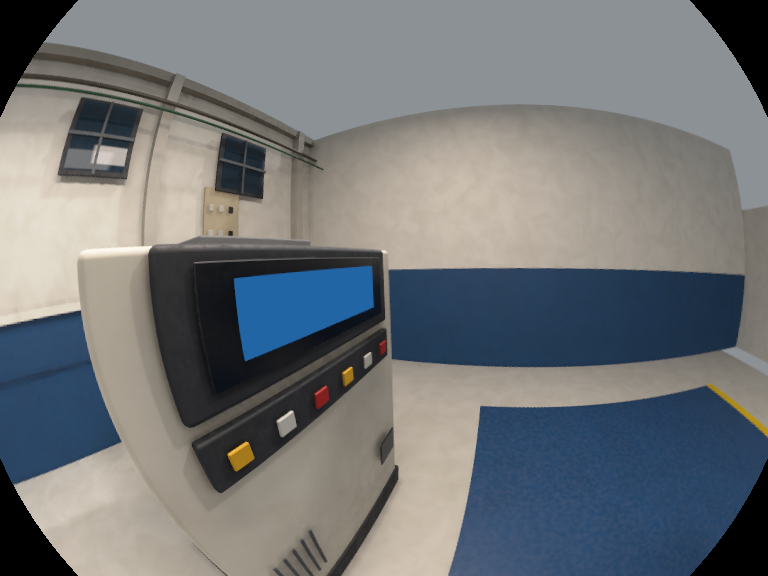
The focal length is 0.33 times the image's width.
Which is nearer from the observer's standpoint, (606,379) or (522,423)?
(522,423)

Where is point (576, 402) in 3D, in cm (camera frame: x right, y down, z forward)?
(238.4, 141.8, 227.2)

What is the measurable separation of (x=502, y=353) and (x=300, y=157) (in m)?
4.98

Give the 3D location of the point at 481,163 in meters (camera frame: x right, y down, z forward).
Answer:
(1.541, -1.968, 3.468)

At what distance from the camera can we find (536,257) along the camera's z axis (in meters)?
3.34

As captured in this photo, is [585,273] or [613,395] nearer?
[613,395]

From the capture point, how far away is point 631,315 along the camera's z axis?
107.09 inches

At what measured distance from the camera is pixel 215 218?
9.152 ft

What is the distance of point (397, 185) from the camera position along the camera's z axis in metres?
4.03

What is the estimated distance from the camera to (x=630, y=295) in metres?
2.71

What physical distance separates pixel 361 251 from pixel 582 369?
13.414 ft

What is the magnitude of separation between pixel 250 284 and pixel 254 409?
12.80 inches

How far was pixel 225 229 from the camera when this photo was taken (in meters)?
2.96

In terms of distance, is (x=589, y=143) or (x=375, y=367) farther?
(x=589, y=143)

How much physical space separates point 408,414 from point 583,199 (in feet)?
13.12

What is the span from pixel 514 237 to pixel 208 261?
152.36 inches

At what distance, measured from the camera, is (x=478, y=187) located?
11.629 feet

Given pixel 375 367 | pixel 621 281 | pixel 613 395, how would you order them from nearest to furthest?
pixel 375 367
pixel 613 395
pixel 621 281

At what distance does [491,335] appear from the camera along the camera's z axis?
371.8 centimetres

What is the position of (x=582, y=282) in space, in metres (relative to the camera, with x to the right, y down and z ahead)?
(3.057, -0.085, 3.065)

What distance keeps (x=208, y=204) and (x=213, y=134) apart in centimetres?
108.6

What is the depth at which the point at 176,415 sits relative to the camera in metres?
0.35

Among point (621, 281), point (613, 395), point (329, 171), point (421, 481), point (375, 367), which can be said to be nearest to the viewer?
point (375, 367)
